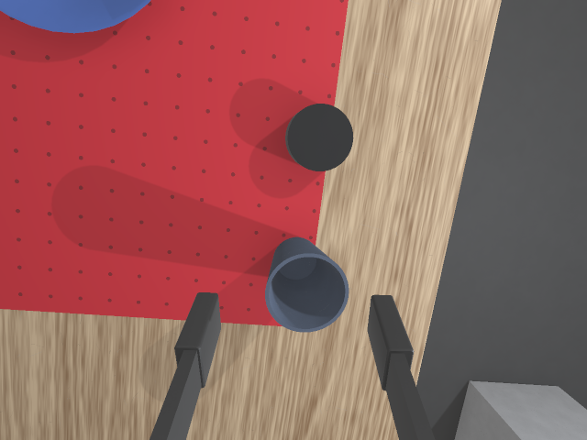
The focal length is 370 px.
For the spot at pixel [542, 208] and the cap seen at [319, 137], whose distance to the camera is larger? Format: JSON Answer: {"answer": "spot at pixel [542, 208]"}
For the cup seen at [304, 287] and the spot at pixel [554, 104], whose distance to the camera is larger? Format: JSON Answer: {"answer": "spot at pixel [554, 104]"}
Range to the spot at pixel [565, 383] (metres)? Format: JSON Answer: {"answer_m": 1.199}
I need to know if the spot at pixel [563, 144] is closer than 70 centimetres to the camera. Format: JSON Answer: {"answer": false}
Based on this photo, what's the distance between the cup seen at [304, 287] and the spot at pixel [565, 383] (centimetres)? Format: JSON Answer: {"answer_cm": 129.5}
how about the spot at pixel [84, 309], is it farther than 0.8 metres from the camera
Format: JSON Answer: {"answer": false}
